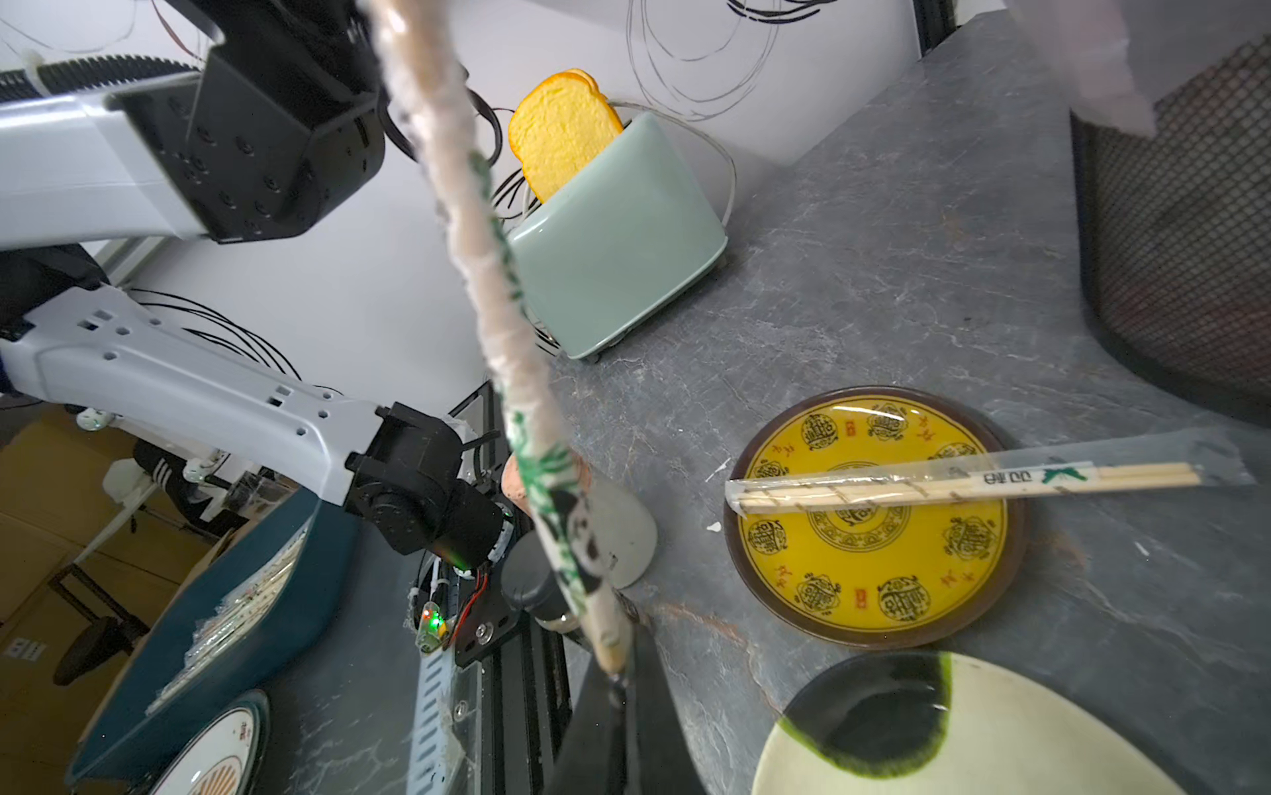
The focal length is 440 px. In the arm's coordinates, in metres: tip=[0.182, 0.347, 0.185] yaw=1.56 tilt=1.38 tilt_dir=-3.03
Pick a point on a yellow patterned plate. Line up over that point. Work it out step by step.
Yellow patterned plate: pixel (880, 578)
Where the gripper would land: below the picture
Error right in the picture ≈ 0.050 m
Error up in the picture ≈ 0.082 m
Picture right, in the arm's axes = (cos(yaw), sin(yaw)) = (cos(1.56), sin(1.56)) = (0.011, 1.000)
Picture up, in the arm's axes = (-sin(yaw), cos(yaw)) = (-1.000, 0.011)
Move = error right * picture right + error up * picture up = 0.050 * (0.011, 1.000) + 0.082 * (-1.000, 0.011) = (-0.081, 0.051) m
Goal = tip + move = (0.182, 0.347) + (-0.081, 0.051) = (0.101, 0.398) m
Length of the move = sqrt((-0.081)^2 + 0.051^2) = 0.096 m
Lined up already (within 0.02 m)? 0.096 >= 0.02, so no
